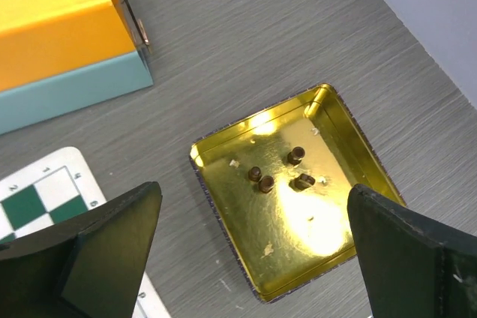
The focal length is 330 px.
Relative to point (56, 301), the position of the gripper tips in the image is higher.
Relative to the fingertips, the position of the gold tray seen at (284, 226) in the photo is lower.
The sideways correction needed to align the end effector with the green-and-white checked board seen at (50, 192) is 22 centimeters left.
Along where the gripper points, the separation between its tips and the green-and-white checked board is 11 centimeters.
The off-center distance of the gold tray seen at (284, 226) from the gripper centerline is 3 centimeters right.
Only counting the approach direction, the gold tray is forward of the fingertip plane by 8 centimeters.
